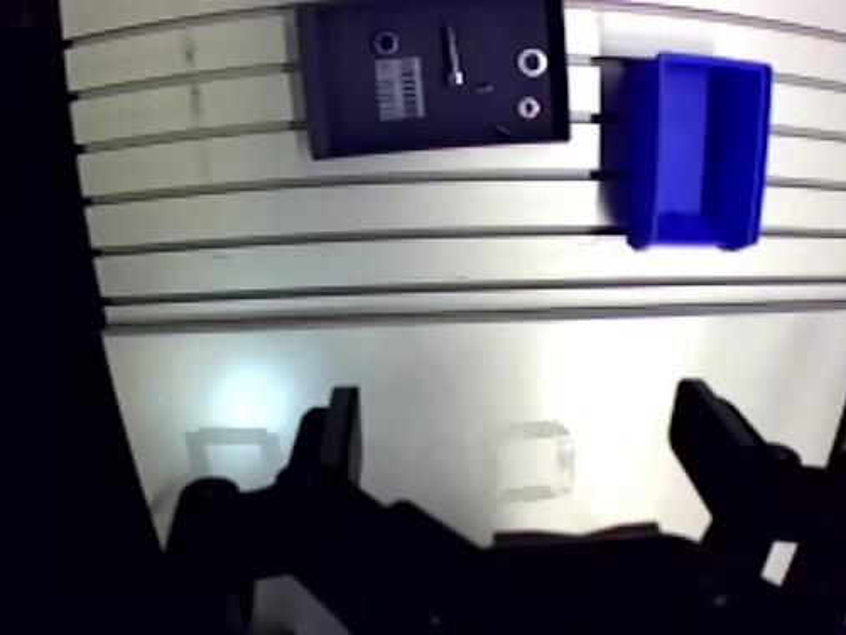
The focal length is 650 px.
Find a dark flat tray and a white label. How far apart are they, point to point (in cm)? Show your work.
Dark flat tray: pixel (341, 124), depth ≈ 51.4 cm
White label: pixel (399, 80), depth ≈ 50.0 cm
Difference across the image ≈ 5.8 cm
Depth difference = 51.4 − 50.0 = 1.4 cm
Total distance = √(difference across the image² + depth difference²) = √(5.8² + 1.4²) = 6.0 cm
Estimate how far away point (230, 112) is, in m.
0.515
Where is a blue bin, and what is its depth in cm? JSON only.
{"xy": [632, 151], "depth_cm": 51.3}
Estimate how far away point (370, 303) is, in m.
0.586
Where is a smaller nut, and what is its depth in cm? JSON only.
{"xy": [382, 37], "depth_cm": 48.0}
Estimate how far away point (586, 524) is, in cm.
67.5
